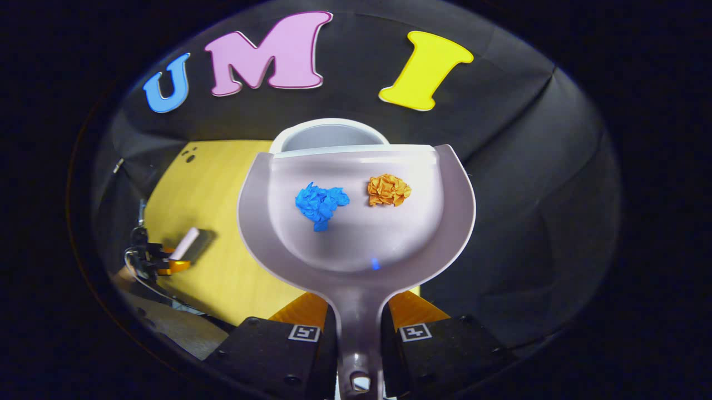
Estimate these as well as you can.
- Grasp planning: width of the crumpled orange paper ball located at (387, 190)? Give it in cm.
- 4.4 centimeters
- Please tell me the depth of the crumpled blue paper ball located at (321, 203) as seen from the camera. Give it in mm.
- 170 millimeters
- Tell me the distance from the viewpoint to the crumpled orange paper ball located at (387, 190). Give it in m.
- 0.166 meters
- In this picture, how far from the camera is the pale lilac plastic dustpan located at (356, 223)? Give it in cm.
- 16.8 centimeters
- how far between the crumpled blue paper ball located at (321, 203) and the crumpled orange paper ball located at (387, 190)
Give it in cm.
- 6.5 centimeters
